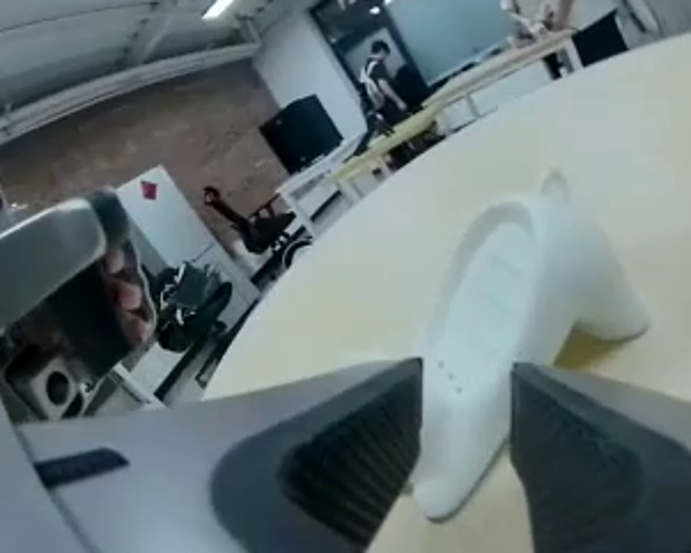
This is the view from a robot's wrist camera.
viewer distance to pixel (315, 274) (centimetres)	56
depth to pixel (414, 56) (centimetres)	379
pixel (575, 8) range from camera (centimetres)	122
